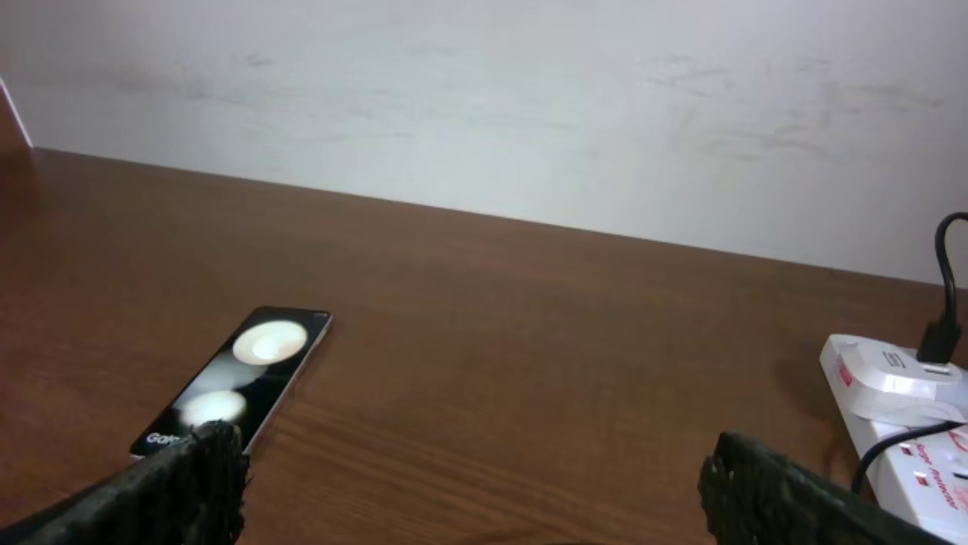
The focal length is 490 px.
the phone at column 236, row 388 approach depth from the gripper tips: 208 millimetres
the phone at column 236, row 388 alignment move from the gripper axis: left by 174 millimetres, then down by 149 millimetres
